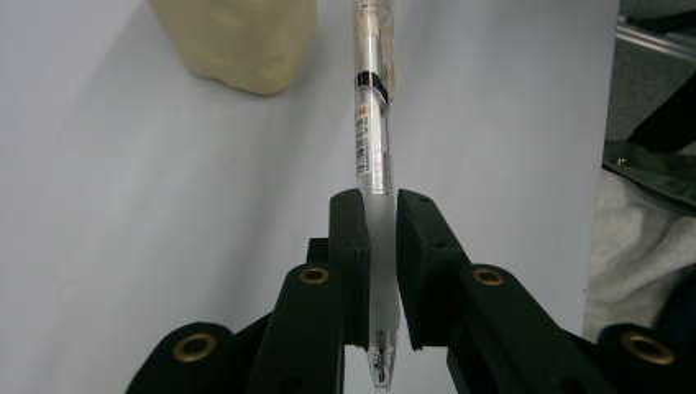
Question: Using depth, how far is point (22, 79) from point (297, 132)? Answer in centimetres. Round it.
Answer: Approximately 19cm.

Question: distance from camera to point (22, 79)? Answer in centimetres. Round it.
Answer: Approximately 24cm.

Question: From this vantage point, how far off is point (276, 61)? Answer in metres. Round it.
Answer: Approximately 0.22m.

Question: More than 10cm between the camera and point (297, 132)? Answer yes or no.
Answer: Yes.

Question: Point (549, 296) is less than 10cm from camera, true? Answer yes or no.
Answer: No.

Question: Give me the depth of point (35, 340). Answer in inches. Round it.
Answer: Approximately 8in.

